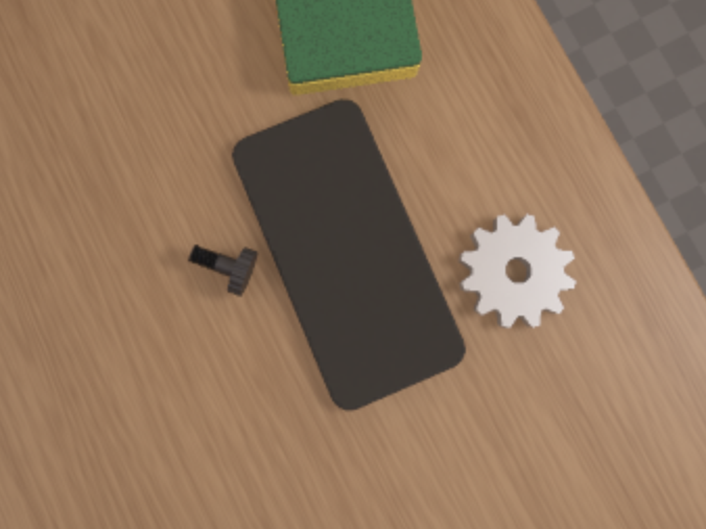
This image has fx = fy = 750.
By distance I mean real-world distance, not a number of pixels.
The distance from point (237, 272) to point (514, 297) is 5.5in.
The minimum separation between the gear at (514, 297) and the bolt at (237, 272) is 4.0in.
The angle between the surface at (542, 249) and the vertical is 90 deg.
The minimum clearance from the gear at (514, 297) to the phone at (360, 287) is 0.4in.
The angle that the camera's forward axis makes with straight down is 6 deg.
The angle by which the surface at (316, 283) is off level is 0 deg.
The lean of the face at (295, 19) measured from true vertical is 90 deg.
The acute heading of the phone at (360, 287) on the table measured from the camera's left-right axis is 67 deg.
